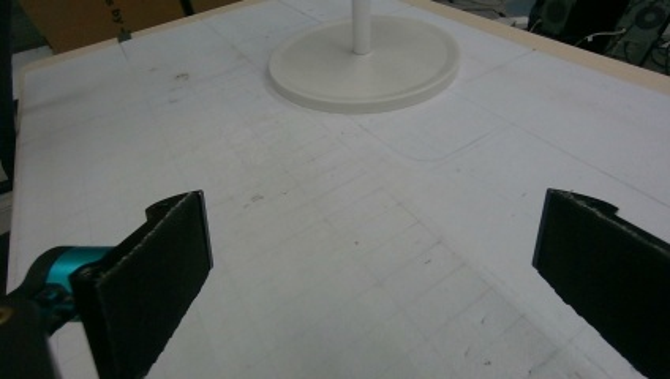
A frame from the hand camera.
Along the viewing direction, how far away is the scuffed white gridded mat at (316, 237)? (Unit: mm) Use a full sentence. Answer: In this image, the depth of the scuffed white gridded mat at (316, 237) is roughly 221 millimetres.
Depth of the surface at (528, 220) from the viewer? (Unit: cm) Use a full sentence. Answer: The z-distance from the camera to the surface at (528, 220) is 21.4 centimetres.
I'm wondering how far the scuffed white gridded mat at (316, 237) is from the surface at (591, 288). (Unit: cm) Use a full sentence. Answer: The actual distance between the surface at (591, 288) and the scuffed white gridded mat at (316, 237) is close to 16.4 centimetres.
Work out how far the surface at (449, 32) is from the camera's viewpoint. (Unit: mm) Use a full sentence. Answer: Relative to the camera, the surface at (449, 32) sits at a depth of 420 millimetres.
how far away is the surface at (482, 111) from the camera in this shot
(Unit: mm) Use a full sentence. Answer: Measured from the camera, the surface at (482, 111) is 299 millimetres away.
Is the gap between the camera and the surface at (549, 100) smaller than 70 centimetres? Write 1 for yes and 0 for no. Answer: 1
